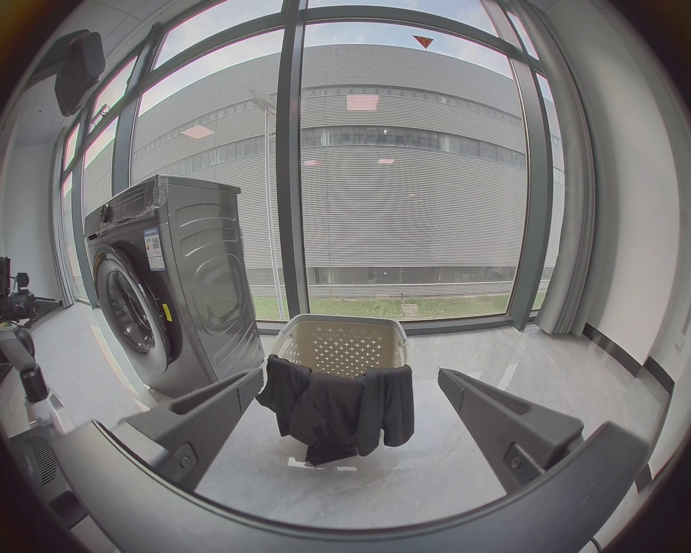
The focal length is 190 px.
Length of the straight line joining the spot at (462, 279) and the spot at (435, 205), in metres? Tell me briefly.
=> I get 0.487 metres.
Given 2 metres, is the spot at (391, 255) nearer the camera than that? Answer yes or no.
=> Yes
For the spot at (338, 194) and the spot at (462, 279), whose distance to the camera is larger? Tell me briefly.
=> The spot at (462, 279), by depth.
